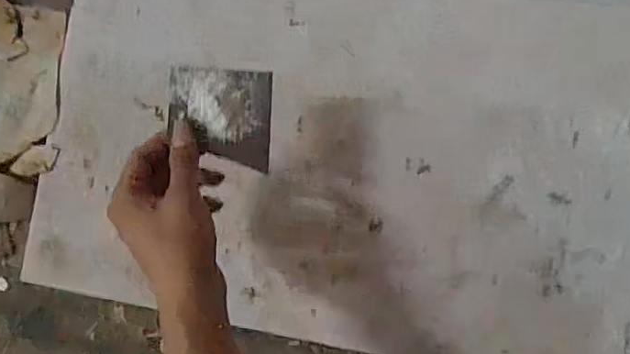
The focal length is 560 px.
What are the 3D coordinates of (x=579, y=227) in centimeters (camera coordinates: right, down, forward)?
(20.9, 4.1, 46.8)

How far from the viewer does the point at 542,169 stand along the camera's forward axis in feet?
1.559

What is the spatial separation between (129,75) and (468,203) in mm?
318

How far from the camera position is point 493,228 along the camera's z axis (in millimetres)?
475

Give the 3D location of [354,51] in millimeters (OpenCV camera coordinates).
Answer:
(33, -110, 509)

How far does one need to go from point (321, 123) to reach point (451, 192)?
0.403 feet

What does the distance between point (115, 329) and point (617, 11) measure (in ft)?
1.665

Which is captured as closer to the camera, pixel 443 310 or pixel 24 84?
pixel 443 310

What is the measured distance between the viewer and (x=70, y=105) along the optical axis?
51.4 centimetres

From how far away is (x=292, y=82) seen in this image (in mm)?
495

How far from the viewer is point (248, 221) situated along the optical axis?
48.5 centimetres

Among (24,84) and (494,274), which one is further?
(24,84)

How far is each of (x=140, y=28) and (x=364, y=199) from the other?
0.838ft

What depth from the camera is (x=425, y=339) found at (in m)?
0.475

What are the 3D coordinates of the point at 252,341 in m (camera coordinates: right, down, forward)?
(-0.055, 0.143, 0.478)

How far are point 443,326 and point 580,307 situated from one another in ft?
0.350

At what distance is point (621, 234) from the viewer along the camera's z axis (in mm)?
467

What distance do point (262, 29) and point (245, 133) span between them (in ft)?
0.467

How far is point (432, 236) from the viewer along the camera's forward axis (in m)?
0.478

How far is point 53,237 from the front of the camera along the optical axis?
49.8 cm
